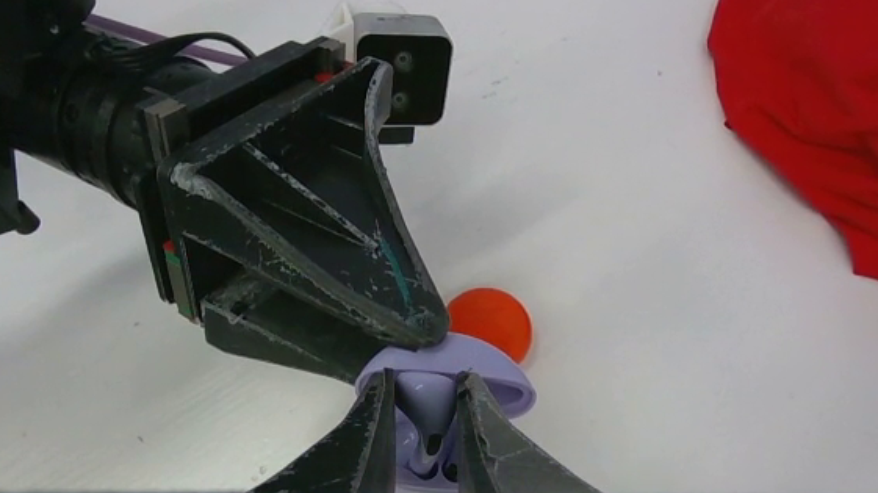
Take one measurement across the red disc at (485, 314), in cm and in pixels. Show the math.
True size ≈ 4.4 cm
Edge pixels: (454, 299), (530, 336)
Size in the image = √((530 − 454)² + (336 − 299)²) = 85 px
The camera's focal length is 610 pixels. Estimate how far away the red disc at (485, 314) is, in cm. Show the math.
Depth = focal length × true size ÷ size in the image = 610 × 4.4 ÷ 85 = 31.6 cm
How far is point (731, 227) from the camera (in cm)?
36.1
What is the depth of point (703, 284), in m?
0.344
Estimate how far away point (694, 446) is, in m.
0.302
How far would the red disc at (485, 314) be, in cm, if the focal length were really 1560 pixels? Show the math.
Depth = focal length × true size ÷ size in the image = 1560 × 4.4 ÷ 85 = 80.8 cm
